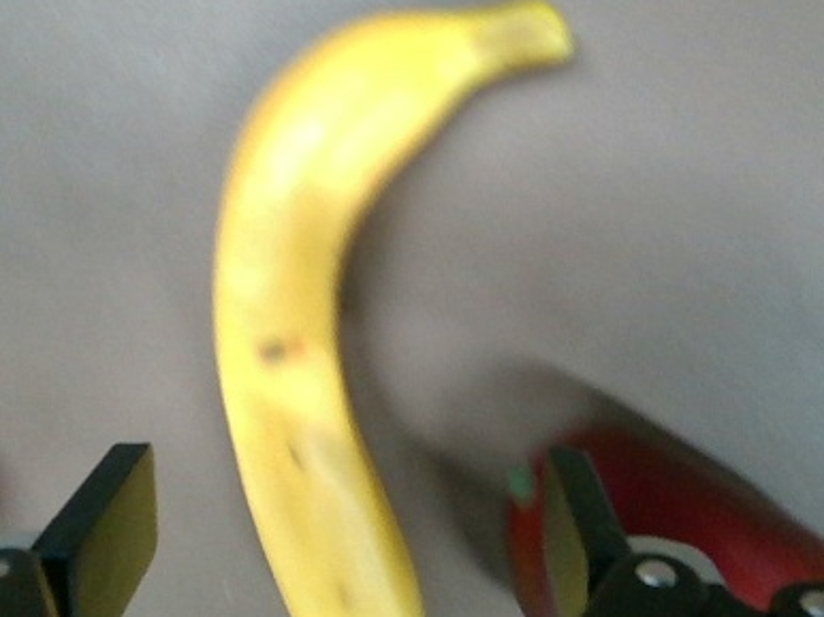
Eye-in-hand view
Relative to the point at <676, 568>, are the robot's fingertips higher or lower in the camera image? higher
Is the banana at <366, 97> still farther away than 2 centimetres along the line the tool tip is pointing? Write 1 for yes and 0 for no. 1
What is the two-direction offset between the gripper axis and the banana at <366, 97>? right 0.2 centimetres, up 8.2 centimetres
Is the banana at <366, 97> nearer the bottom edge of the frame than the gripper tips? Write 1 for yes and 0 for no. 0
